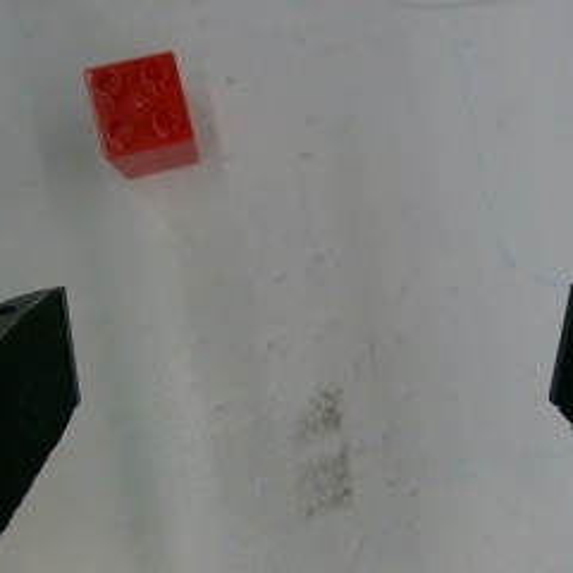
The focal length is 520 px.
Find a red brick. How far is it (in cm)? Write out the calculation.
Position in the image: (142, 113)
Opposite edges: (96, 126), (187, 106)
Apparent size = √((187 - 96)² + (126 - 106)²) = 93 px
Real size ≈ 3.1 cm
Depth = focal length × real size / apparent size = 520 × 3.1 / 93 = 17.3 cm
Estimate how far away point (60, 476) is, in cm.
21.4
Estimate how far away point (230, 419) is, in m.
0.220
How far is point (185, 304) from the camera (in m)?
0.218
